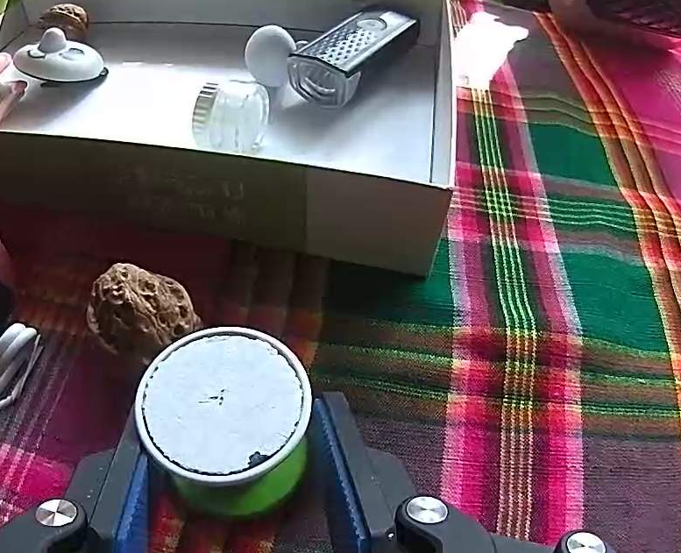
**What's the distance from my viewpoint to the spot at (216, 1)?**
24.1cm

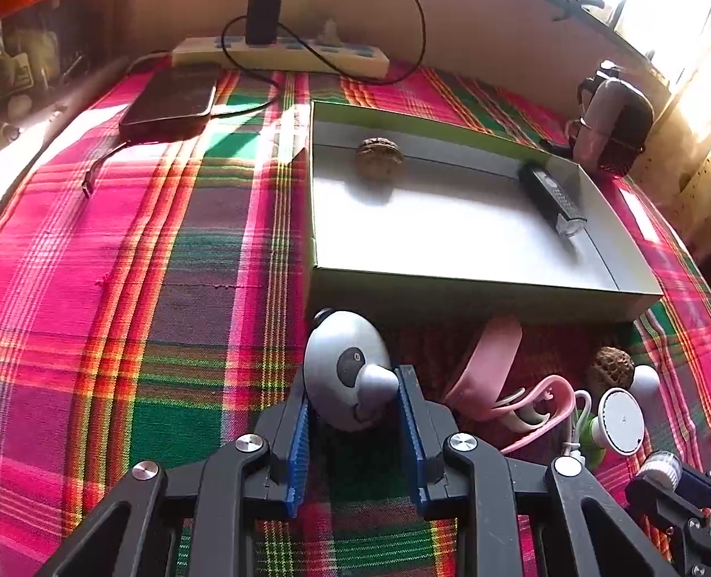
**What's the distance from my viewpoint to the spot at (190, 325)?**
13.8cm

